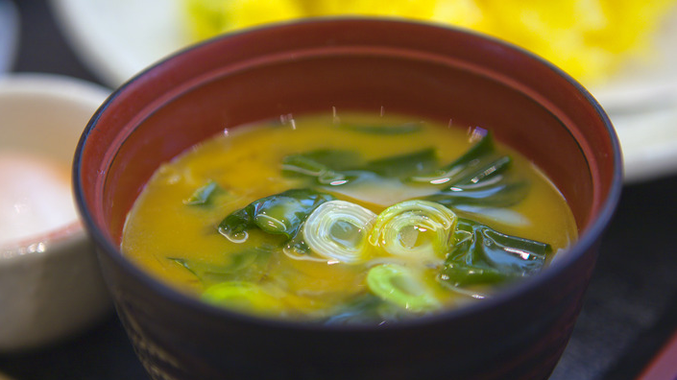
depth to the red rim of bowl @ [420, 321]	18 centimeters
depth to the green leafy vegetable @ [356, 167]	27 centimeters
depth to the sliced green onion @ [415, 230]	24 centimeters
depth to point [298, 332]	18 centimeters
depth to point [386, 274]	22 centimeters
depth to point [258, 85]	27 centimeters
